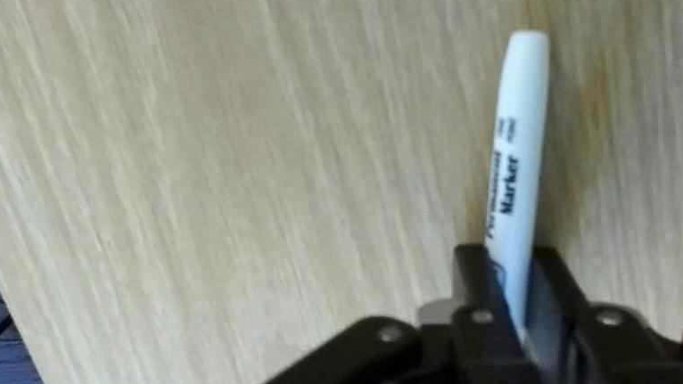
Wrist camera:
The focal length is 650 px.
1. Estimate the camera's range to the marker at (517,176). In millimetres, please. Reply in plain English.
Looking through the camera, the marker at (517,176) is about 151 mm away.
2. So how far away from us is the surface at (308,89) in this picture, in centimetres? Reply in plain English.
The surface at (308,89) has a depth from the camera of 16.8 cm.
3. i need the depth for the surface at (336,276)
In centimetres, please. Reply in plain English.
The surface at (336,276) appears at a camera distance of 18.9 cm.
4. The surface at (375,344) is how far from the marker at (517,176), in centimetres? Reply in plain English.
The 3D distance between the marker at (517,176) and the surface at (375,344) comes to 5.9 cm.
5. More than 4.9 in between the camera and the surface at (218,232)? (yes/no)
yes
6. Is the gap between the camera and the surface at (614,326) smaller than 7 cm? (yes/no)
no
